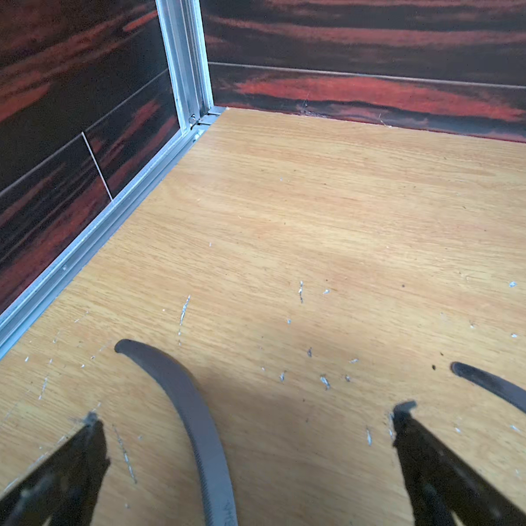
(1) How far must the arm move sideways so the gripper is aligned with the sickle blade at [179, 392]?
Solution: From here, 4.0 centimetres left.
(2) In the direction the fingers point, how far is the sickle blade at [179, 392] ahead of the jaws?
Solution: Roughly 6.4 centimetres ahead of the tips.
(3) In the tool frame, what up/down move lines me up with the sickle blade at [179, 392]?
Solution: The gripper should go 5.5 centimetres down.
